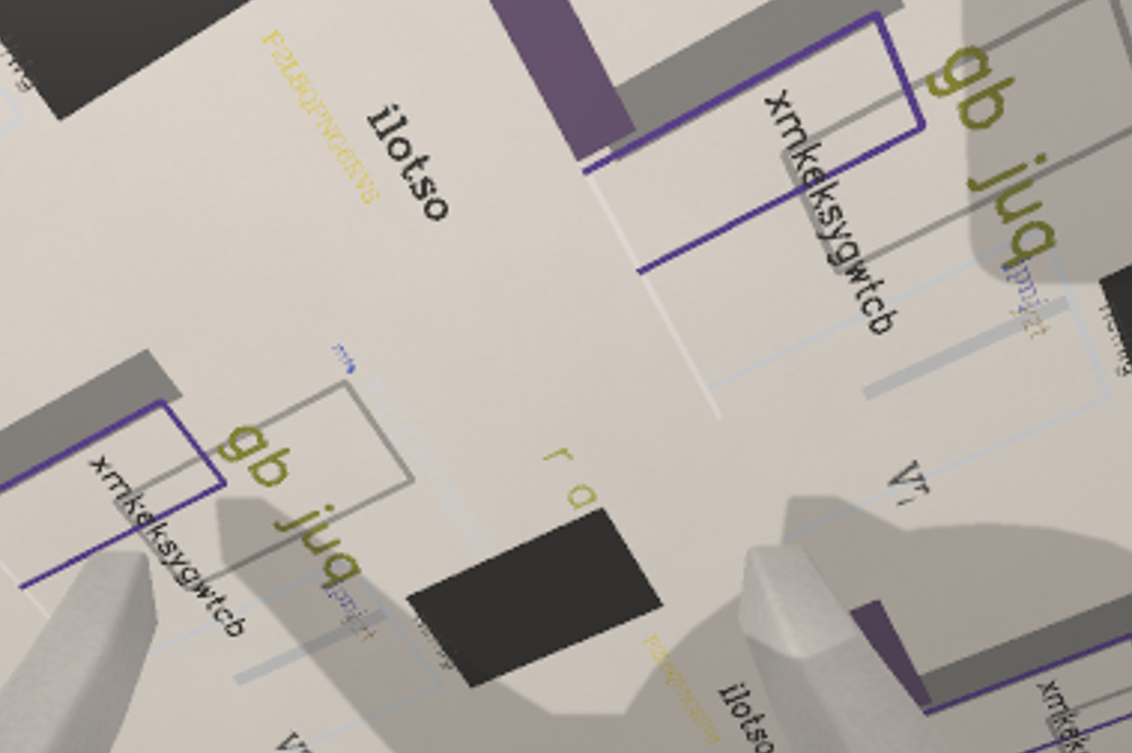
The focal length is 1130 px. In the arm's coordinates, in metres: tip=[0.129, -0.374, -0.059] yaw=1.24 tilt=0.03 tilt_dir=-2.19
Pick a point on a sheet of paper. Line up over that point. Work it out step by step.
Sheet of paper: at (515, 366)
Spot straight below the gripper: (450, 482)
Error right in the picture ≈ 0.008 m
Error up in the picture ≈ 0.017 m
Picture right, in the arm's axes = (cos(yaw), sin(yaw)) = (cos(1.24), sin(1.24)) = (0.325, 0.946)
Picture up, in the arm's axes = (-sin(yaw), cos(yaw)) = (-0.946, 0.325)
Move = error right × picture right + error up × picture up = 0.008 × (0.325, 0.946) + 0.017 × (-0.946, 0.325) = (-0.013, 0.013) m
Target = tip + move = (0.129, -0.374) + (-0.013, 0.013) = (0.116, -0.361) m
Length of the move = √((-0.013)² + 0.013²) = 0.018 m
Lined up before the move (within 0.02 m)? 0.018 < 0.02, so yes
